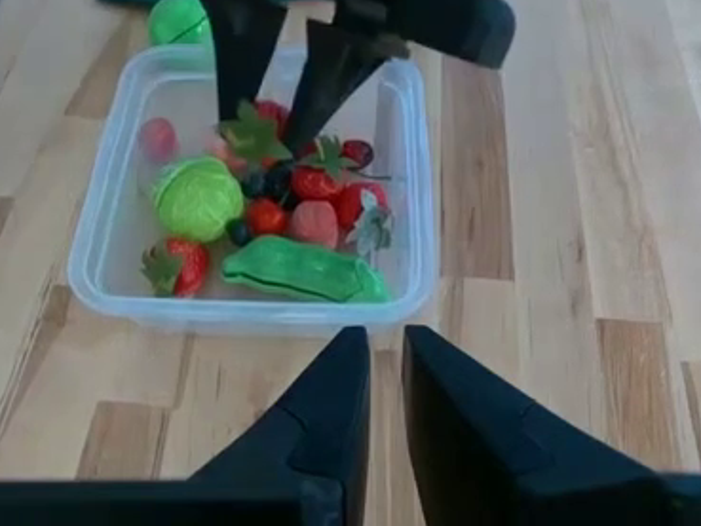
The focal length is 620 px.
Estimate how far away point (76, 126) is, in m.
0.412
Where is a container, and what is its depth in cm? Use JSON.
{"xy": [164, 90], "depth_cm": 40.8}
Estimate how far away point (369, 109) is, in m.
0.414
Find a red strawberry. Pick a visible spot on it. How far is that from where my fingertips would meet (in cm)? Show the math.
Where the fingertips would meet: pixel (391, 355), depth ≈ 10.9 cm
Red strawberry: pixel (177, 257), depth ≈ 34.1 cm
Ahead = object depth - fingertip depth = 34.1 - 10.9 = 23.2 cm
Right of the fingertips ≈ -9.6 cm
Down from the fingertips ≈ -1.4 cm
Total distance = √(ahead² + right² + down²) = √(23.2² + (-9.6)² + (-1.4)²) = 25.1 cm
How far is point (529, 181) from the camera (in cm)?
39.1
